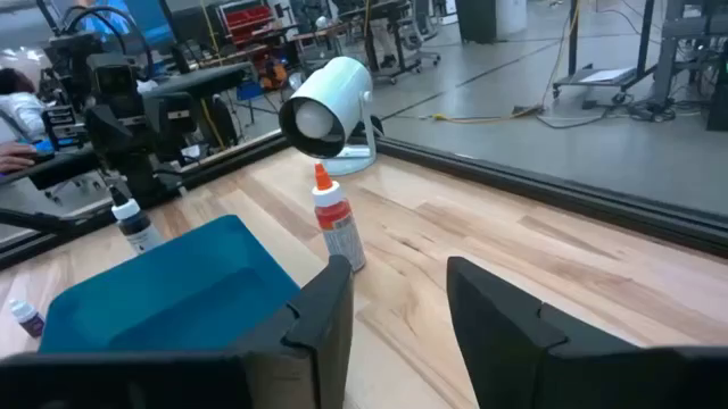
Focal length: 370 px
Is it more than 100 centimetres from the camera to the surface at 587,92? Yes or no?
Yes.
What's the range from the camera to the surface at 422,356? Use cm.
28.6 centimetres.
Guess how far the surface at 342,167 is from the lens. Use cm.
61.7 centimetres.
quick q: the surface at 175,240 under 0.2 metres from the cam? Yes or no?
No.
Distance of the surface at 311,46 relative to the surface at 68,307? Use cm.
423.5 centimetres.
